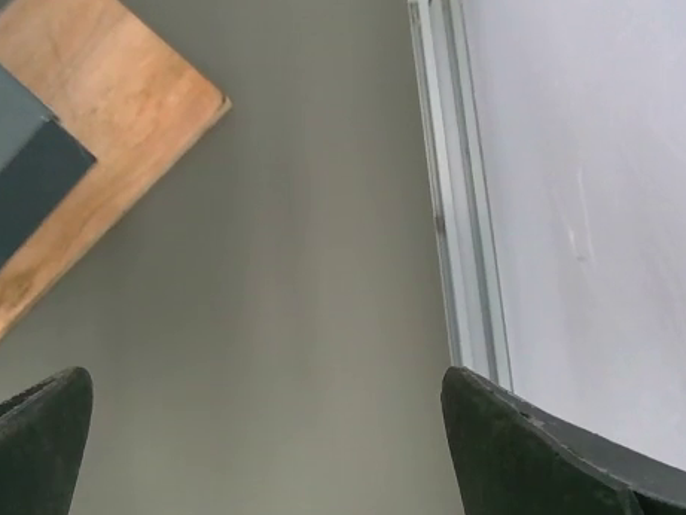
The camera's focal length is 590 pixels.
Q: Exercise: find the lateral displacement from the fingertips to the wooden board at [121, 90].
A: Left by 13.8 centimeters.
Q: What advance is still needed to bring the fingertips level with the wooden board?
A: 39.7 centimeters.
